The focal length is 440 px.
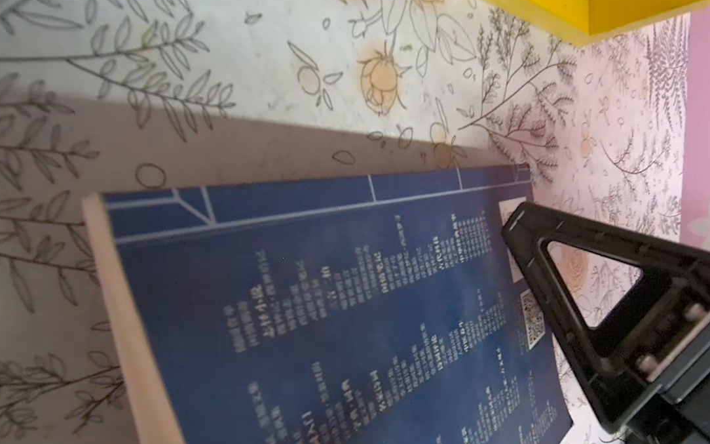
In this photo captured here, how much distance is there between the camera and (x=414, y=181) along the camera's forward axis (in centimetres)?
15.2

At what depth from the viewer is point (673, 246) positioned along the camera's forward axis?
0.129 metres

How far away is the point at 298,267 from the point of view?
11.0 centimetres

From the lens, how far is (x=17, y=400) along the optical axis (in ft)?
0.329

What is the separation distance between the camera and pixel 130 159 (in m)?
0.118

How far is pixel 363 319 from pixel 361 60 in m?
0.086

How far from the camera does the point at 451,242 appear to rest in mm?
161

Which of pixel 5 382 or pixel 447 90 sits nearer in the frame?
pixel 5 382

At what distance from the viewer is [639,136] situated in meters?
0.331

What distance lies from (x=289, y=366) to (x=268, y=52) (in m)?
0.086

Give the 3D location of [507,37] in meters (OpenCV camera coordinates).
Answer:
(0.074, -0.080, 0.217)

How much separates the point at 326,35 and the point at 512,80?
0.352 ft

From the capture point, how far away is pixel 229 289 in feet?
0.312

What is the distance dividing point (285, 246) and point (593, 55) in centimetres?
25.7

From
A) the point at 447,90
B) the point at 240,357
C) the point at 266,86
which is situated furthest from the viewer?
the point at 447,90

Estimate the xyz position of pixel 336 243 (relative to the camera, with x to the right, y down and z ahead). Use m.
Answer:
(-0.004, 0.006, 0.120)

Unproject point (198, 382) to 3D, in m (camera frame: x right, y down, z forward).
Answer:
(-0.029, 0.029, 0.085)

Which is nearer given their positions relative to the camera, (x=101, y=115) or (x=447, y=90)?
(x=101, y=115)

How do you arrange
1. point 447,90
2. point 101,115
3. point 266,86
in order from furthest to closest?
point 447,90 > point 266,86 > point 101,115

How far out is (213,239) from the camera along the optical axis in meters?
0.096

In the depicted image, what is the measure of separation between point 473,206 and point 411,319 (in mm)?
62

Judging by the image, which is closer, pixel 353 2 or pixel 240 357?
pixel 240 357

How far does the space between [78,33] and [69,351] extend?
0.213 ft
